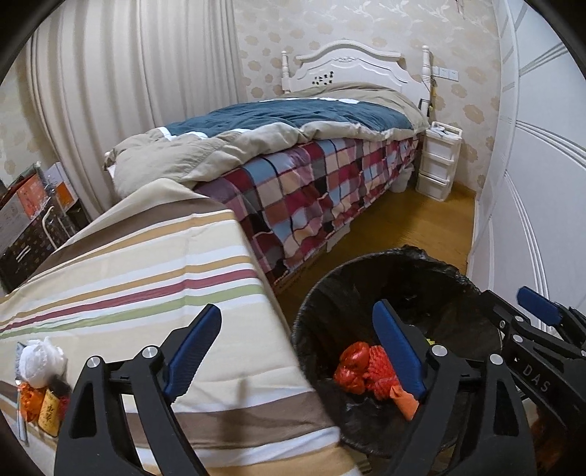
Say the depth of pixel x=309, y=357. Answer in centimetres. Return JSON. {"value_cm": 21.7}
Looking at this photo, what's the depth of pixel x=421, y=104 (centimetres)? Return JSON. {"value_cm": 136.3}
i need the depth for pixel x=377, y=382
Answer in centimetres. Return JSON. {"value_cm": 24.3}
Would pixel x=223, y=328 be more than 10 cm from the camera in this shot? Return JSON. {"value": true}
